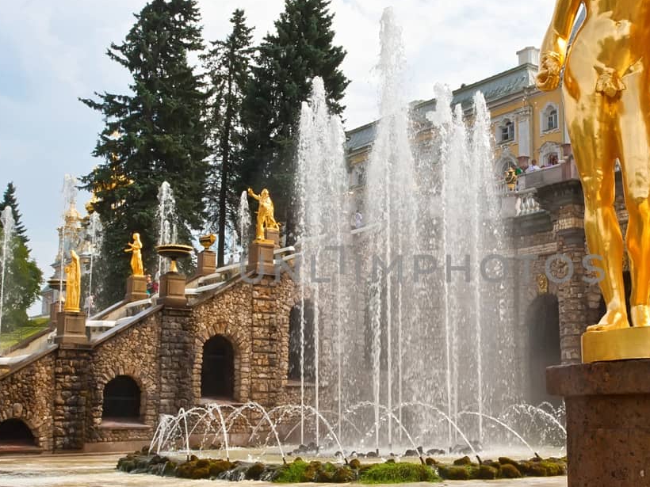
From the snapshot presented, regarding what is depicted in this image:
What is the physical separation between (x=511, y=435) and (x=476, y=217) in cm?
513

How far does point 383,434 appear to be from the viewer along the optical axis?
20.6m

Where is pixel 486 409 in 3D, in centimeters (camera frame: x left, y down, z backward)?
(-404, 415, -2269)

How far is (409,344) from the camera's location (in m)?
24.9

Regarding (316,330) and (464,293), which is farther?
(316,330)

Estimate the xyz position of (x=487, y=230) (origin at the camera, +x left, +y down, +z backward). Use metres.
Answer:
(-4.33, -0.36, -24.24)

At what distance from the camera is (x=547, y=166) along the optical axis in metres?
23.0

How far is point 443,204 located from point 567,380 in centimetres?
1781

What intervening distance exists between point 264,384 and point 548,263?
342 inches

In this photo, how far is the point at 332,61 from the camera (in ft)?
129

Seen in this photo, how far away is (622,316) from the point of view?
12.0 feet

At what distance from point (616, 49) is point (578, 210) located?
59.7 ft

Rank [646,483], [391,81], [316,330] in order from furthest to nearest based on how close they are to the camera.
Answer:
[316,330], [391,81], [646,483]

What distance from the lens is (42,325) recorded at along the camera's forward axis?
3962 cm

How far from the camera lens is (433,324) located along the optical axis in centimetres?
2365

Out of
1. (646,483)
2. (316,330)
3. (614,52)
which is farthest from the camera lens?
(316,330)

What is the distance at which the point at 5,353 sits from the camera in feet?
76.9

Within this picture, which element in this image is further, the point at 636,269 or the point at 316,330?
the point at 316,330

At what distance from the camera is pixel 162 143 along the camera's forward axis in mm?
35150

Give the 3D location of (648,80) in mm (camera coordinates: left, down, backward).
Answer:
(-1415, -716, -3920)

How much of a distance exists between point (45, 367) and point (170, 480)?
1055cm

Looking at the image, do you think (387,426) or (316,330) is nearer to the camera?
(387,426)

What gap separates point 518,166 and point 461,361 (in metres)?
9.98
